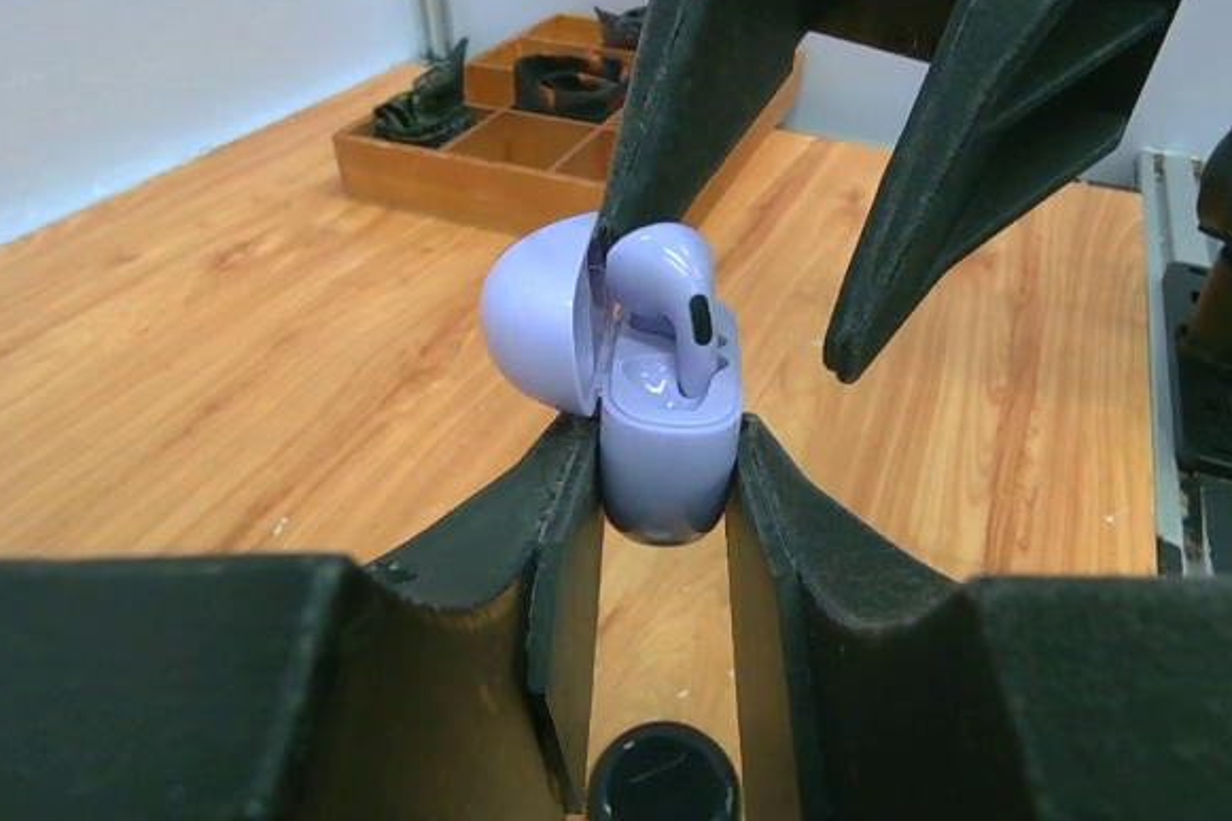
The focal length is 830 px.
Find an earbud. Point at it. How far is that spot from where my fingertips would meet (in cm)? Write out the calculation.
Where the fingertips would meet: at (666, 422), depth: about 14.9 cm
Earbud: at (660, 268), depth: about 11.8 cm
Ahead = object depth - fingertip depth = 11.8 - 14.9 = -3.1 cm
Right of the fingertips: about -0.1 cm
Down from the fingertips: about -2.6 cm
Total distance = sqrt(ahead^2 + right^2 + down^2) = sqrt((-3.1)^2 + (-0.1)^2 + (-2.6)^2) = 4.0 cm
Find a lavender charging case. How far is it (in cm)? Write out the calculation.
Position in the image: (565, 344)
Opposite edges: (535, 231), (727, 492)
Apparent span = sqrt((727 - 535)^2 + (492 - 231)^2) = 324 px
Real span: about 4.7 cm
Depth = focal length * real span / apparent span = 830 * 4.7 / 324 = 12.0 cm
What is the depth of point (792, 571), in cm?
7.6
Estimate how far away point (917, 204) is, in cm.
10.9
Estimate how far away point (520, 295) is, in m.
0.114
